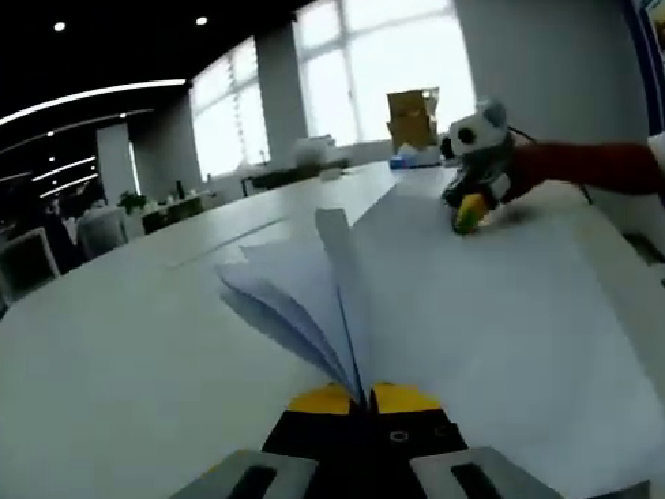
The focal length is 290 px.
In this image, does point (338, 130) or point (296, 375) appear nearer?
point (296, 375)

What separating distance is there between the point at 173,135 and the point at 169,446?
5787mm

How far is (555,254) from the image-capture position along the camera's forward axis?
8.54 inches

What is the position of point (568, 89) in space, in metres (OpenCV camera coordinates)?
(1.844, -1.295, 1.424)

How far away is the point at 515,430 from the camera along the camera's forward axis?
0.085m

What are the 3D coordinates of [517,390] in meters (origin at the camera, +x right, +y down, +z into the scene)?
(0.087, 0.068, 0.104)

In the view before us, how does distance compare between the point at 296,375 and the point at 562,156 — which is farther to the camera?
the point at 562,156

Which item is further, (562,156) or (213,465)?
(562,156)

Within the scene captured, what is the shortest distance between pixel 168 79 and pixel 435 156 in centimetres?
431.0

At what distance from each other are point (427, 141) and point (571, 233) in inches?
57.82

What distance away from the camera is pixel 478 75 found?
1847 mm

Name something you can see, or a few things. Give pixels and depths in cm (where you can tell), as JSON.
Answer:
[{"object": "large white table", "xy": [100, 371]}, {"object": "brown box", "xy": [410, 123], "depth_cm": 154.3}]

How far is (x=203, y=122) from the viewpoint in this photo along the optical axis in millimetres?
3922

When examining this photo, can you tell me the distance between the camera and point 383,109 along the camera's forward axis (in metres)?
2.442

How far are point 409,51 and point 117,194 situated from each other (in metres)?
5.329

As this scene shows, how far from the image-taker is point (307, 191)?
38.90 inches

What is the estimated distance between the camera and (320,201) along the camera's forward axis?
73.6cm

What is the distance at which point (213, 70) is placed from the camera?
347.6 centimetres
